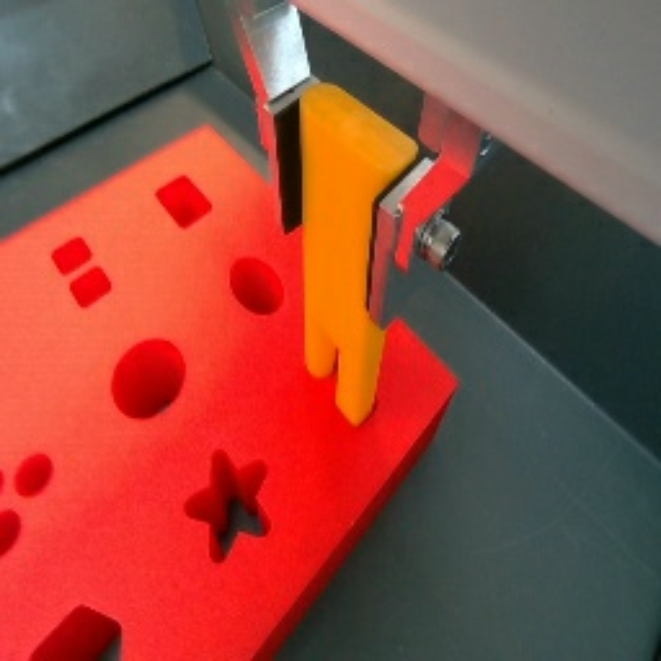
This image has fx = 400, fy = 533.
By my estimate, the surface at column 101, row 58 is 37.7 centimetres from the camera.
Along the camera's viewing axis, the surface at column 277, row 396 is 20.1 centimetres out.
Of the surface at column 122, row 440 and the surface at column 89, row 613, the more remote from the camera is the surface at column 122, row 440.
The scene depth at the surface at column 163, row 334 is 21.4 centimetres.
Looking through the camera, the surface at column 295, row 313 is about 22.4 centimetres away.
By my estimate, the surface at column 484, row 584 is 21.2 centimetres from the camera.
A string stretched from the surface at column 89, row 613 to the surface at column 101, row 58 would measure 37.2 centimetres.
